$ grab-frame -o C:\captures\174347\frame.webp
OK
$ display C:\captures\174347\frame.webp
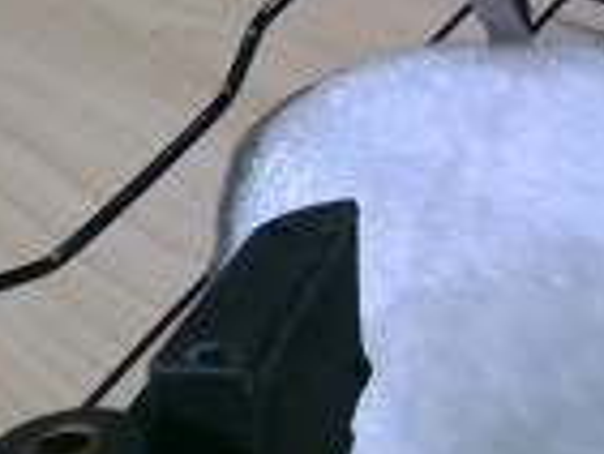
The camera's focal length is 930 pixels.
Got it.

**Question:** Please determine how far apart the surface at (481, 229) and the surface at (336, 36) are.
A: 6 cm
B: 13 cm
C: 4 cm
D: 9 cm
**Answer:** B

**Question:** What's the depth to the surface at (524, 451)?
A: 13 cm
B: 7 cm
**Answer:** A

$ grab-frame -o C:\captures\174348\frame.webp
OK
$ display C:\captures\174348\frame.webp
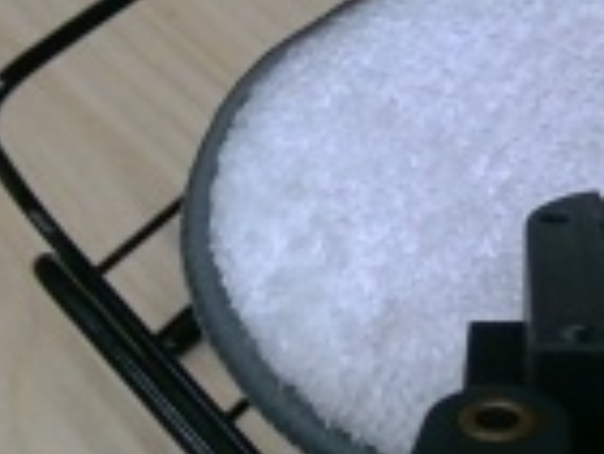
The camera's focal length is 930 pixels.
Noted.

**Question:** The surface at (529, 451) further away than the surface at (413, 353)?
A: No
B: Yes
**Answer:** A

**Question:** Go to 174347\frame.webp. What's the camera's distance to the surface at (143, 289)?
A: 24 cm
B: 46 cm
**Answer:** A

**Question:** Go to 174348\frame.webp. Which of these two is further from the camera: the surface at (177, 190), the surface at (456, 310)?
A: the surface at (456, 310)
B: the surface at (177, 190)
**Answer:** B

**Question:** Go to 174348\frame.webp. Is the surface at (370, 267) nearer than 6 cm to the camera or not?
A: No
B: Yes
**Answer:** A

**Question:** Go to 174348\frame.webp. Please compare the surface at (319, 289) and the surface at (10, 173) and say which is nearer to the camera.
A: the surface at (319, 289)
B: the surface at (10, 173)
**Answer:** A

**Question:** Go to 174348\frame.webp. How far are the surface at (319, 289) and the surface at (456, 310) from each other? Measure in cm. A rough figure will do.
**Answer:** 2 cm.

